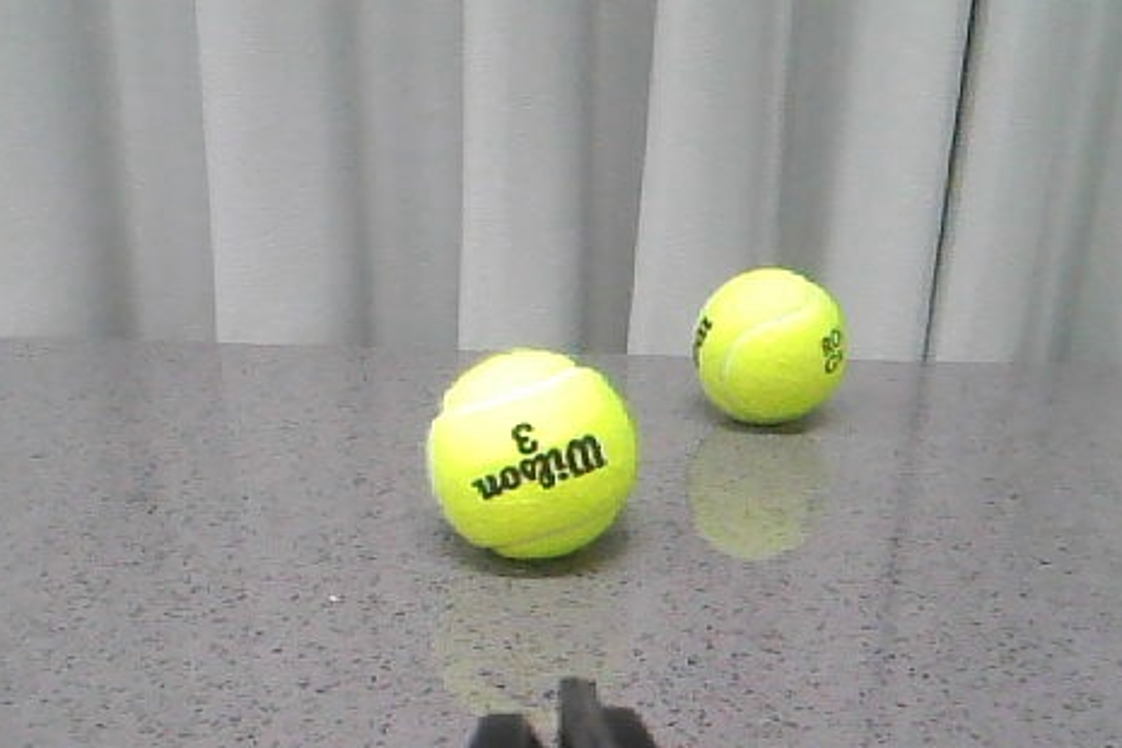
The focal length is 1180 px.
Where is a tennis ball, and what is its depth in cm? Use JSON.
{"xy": [532, 457], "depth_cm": 36.9}
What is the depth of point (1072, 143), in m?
0.62
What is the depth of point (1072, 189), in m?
0.64
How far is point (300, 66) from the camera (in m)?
0.62
